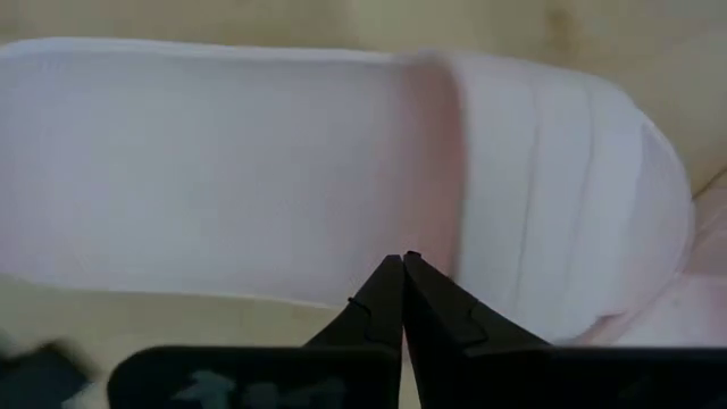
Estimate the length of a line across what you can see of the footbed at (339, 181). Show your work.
Real size ≈ 9.8 cm
Endpoints: (326, 305), (354, 51)
Size in pixels = sqrt((354 - 326)^2 + (305 - 51)^2) = 256 px
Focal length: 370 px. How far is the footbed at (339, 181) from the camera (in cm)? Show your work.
Distance = focal length * real size / size in pixels = 370 * 9.8 / 256 = 14.2 cm
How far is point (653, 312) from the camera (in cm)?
16.4
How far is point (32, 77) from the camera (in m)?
0.12
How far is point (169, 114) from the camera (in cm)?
12.1
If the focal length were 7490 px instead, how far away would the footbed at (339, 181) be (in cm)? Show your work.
Distance = focal length * real size / size in pixels = 7490 * 9.8 / 256 = 286.7 cm
